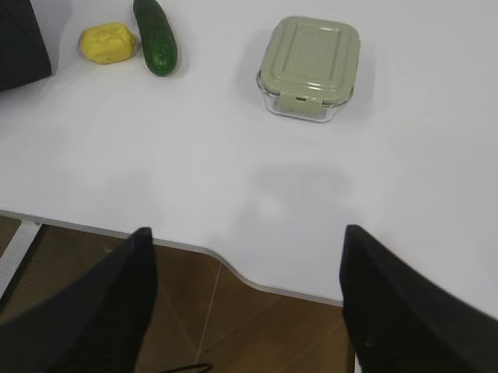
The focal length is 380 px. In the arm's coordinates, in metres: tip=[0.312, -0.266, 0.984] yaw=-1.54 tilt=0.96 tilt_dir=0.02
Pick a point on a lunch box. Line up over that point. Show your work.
Lunch box: at (310, 65)
Where the gripper would land: (239, 343)
Offset right in the image ≈ 0.080 m
Offset up in the image ≈ 0.277 m
Image right, in the arm's axes = (cos(yaw), sin(yaw)) = (cos(-1.54), sin(-1.54)) = (0.031, -1.000)
Image up, in the arm's axes = (-sin(yaw), cos(yaw)) = (1.000, 0.031)
Move = offset right · image right + offset up · image up = 0.080 · (0.031, -1.000) + 0.277 · (1.000, 0.031) = (0.279, -0.071) m
Target = tip + move = (0.312, -0.266) + (0.279, -0.071) = (0.591, -0.337) m
Distance to move = √(0.279² + (-0.071)²) = 0.288 m
Already lined up (within 0.02 m)? 0.288 ≥ 0.02, so no
